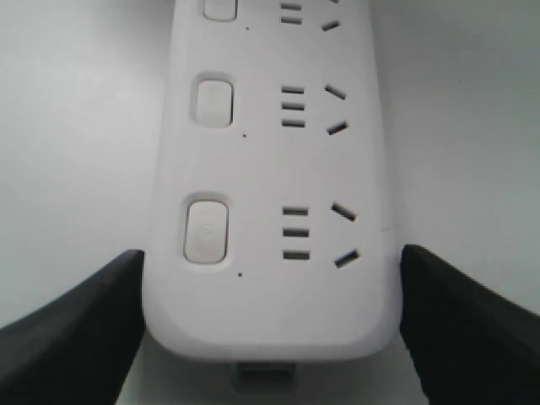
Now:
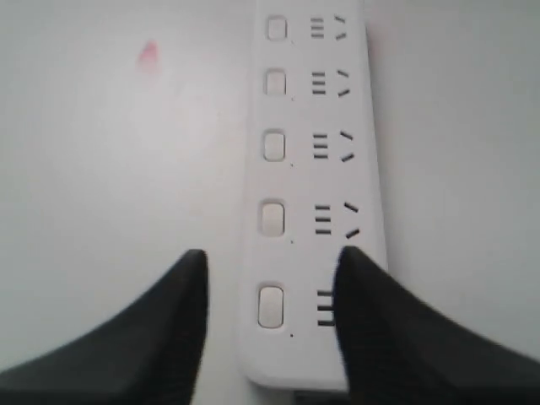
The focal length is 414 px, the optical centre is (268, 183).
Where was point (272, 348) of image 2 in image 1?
[207, 294]
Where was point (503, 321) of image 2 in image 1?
[522, 261]
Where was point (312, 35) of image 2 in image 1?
out of view
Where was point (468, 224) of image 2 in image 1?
[477, 136]
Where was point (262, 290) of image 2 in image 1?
[193, 206]
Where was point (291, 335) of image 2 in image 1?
[239, 274]
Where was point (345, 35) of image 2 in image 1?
out of view
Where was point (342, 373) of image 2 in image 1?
on the gripper
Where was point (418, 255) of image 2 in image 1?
[413, 174]
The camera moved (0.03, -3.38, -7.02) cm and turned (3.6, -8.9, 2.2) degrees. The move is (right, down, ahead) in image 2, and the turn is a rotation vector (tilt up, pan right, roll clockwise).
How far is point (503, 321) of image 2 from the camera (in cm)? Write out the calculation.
Same point in image 1: (522, 261)
Lens distortion: small
Without the rotation = (522, 261) rotated by (-3.6, 8.9, -2.2) degrees = (629, 287)
Shift in x = 629 - 503 = 126 px
Pixels from centre = 629 - 268 = 361 px
Depth = (focal length · move right - pixels from centre · move ahead) / shift = (414 · 0.03 - 361 · (-7.02)) / 126 = (12.42 - (-2534.22)) / 126 = 2546.64 / 126 = 20.2 cm
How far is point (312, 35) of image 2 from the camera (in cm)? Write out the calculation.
Same point in image 1: out of view, so can't triangulate
Depth by eye ≈ 24.4 cm
